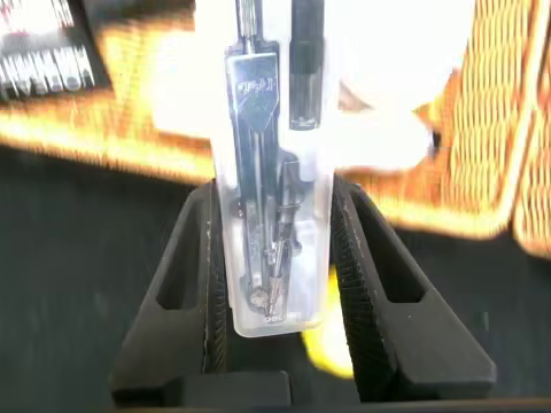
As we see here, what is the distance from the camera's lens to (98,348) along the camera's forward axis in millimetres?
248

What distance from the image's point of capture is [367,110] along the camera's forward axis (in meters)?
0.277

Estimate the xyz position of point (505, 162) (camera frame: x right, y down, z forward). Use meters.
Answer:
(0.163, -0.031, 0.277)

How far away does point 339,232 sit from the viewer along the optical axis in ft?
0.342

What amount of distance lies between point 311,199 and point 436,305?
46 millimetres

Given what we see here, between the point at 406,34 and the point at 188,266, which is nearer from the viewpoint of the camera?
the point at 188,266

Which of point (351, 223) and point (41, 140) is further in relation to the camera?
point (41, 140)

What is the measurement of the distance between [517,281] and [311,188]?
341 millimetres

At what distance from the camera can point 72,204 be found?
0.801 ft

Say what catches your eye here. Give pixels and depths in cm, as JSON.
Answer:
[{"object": "case", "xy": [268, 172], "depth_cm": 10.3}]

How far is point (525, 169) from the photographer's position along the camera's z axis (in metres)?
0.360

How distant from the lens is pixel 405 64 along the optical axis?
0.893ft

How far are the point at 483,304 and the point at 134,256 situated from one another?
309 millimetres

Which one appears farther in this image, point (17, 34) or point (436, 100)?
point (436, 100)

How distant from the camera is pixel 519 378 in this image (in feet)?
1.197

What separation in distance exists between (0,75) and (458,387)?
10.69 inches

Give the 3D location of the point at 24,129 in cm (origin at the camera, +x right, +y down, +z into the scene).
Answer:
(-12.7, -3.9, 17.6)

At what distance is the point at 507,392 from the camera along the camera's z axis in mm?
361
